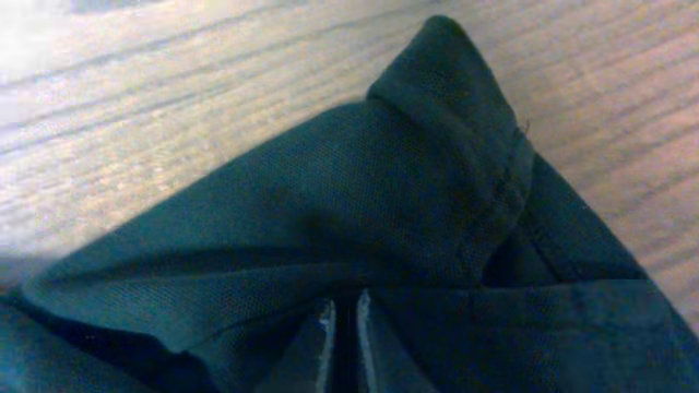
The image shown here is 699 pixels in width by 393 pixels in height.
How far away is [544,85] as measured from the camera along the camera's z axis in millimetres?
108

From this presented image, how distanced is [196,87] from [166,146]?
2.4 cm

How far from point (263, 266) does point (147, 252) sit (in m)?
0.039

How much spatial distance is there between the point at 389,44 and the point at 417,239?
0.221ft

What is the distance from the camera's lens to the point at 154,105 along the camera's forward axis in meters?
0.130

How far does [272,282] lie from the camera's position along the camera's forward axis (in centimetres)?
10.2

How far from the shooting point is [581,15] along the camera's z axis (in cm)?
11.2

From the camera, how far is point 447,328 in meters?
0.098

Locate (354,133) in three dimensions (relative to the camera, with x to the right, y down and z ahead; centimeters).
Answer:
(0.3, -1.9, 10.9)

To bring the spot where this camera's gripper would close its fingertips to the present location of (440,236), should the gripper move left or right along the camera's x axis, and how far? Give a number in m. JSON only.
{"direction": "right", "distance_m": 0.027}

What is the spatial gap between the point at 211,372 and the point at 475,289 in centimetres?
7.9

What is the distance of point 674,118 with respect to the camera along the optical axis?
0.099 metres

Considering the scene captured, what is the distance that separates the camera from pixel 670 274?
9.1 centimetres

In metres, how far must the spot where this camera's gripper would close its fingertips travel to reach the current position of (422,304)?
0.023

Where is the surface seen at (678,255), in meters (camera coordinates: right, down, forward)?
(0.086, 0.016, 0.091)

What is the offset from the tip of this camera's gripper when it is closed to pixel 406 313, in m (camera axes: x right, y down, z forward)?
(0.017, -0.001, 0.005)

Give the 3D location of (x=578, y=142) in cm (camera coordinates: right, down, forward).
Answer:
(6.8, -1.5, 10.2)

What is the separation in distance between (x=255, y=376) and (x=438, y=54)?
0.111 metres

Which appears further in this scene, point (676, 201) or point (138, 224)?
point (138, 224)

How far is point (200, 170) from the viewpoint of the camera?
0.121 metres

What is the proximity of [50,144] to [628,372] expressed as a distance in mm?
200

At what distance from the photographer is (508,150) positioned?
4.16 inches

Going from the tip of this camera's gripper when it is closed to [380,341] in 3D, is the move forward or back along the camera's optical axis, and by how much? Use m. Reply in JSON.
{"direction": "back", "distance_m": 0.026}
